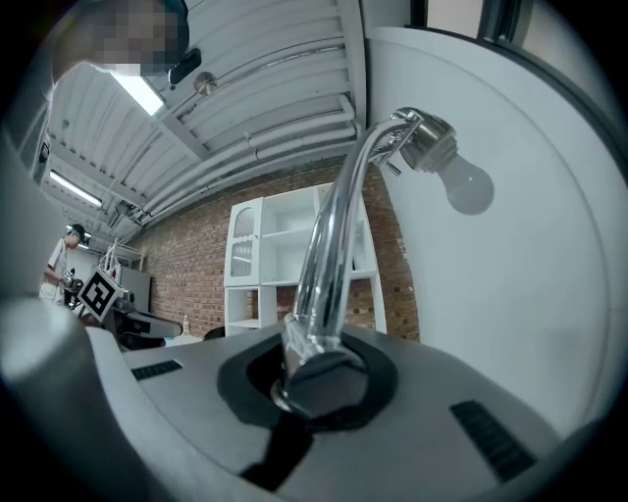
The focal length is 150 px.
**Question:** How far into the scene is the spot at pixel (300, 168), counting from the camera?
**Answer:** 1.49 m.

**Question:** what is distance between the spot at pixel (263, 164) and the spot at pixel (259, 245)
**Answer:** 1.03 m.

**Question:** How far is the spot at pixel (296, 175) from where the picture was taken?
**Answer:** 1.46 m.

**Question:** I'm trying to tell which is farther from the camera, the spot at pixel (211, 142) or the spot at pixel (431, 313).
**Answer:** The spot at pixel (211, 142).

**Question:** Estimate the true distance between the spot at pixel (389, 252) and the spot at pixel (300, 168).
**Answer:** 1.23 m.

